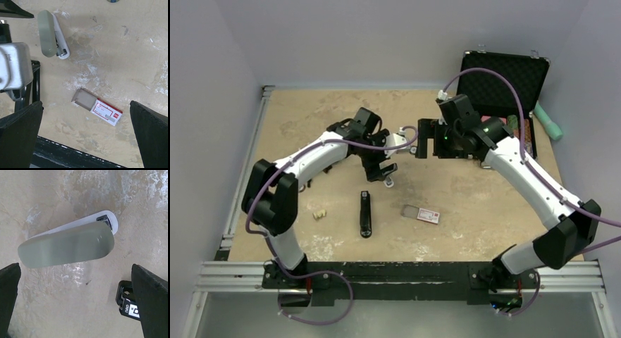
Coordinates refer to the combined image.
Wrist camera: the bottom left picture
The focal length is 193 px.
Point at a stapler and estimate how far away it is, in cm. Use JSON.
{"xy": [68, 246], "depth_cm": 15.9}
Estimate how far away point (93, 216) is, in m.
0.22
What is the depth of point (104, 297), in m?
0.24
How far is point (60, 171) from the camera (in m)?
0.21
